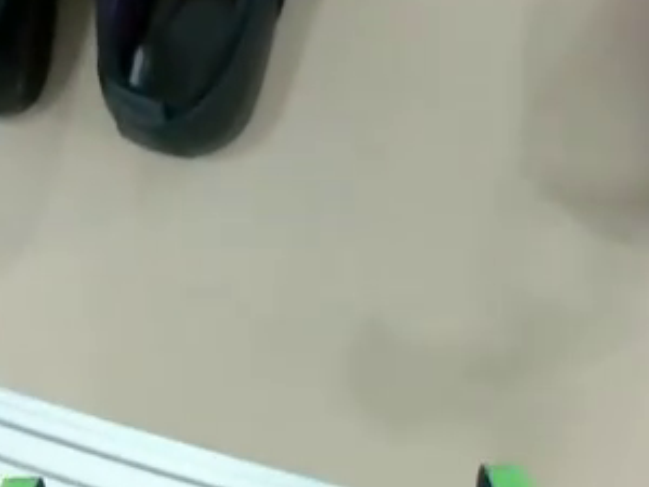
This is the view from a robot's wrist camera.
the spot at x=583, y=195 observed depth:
38.7 centimeters
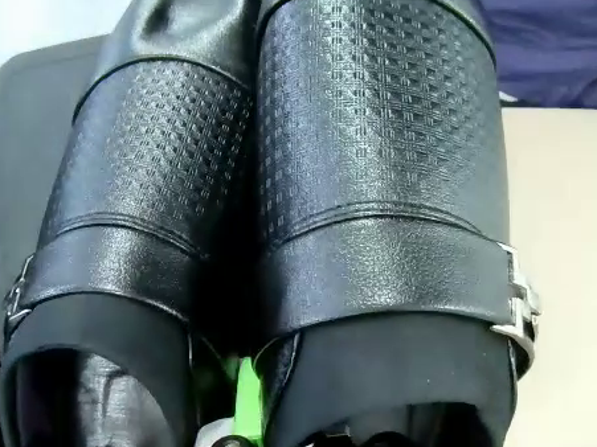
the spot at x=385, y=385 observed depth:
8.8 centimeters
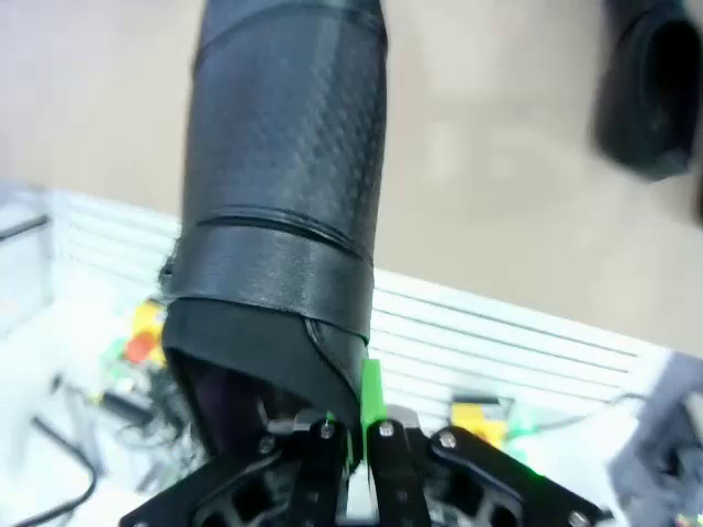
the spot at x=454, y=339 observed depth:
52.6 centimeters
